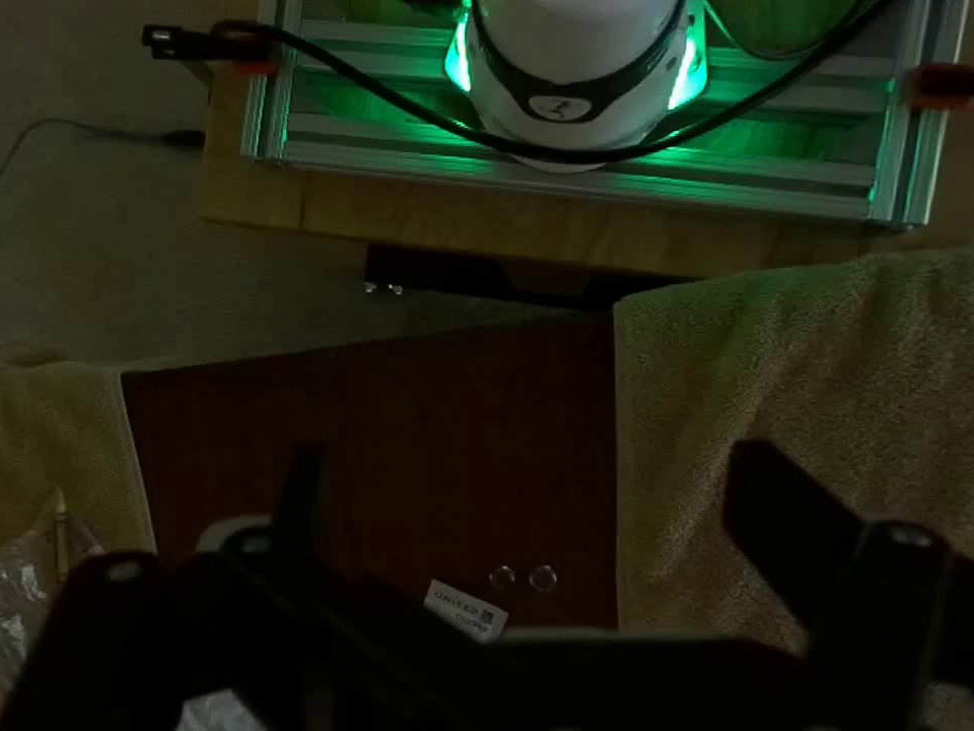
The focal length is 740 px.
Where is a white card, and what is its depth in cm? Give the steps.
Position in the image: (466, 609)
Edges: (425, 595), (502, 629)
Span in the image = √((502 − 425)² + (629 − 595)²) = 84 px
Real span ≈ 6.5 cm
Depth = focal length × real span / span in the image = 740 × 6.5 / 84 = 57.3 cm
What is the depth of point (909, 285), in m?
0.499
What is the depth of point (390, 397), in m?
0.597
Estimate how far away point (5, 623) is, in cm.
63.4
